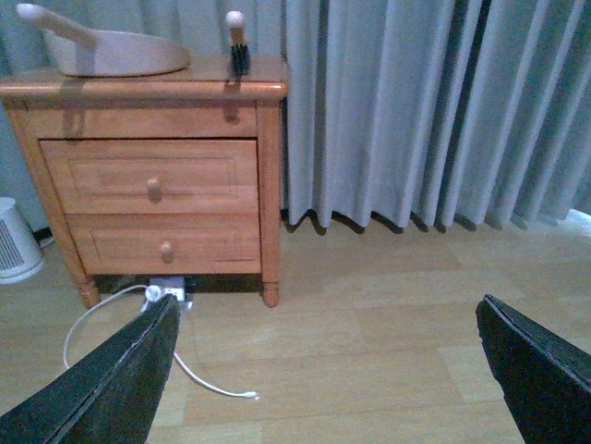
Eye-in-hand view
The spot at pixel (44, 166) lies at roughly 65.6 cm from the camera.
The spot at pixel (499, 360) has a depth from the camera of 9.0 cm.
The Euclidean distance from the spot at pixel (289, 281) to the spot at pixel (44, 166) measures 61.6 cm.
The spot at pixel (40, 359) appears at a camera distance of 73.9 cm.
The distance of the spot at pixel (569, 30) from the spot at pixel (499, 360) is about 105.9 cm.
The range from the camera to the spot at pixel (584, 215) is 118.4 cm.
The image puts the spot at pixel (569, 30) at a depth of 83.6 cm.
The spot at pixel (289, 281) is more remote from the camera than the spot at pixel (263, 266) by 21.4 cm.
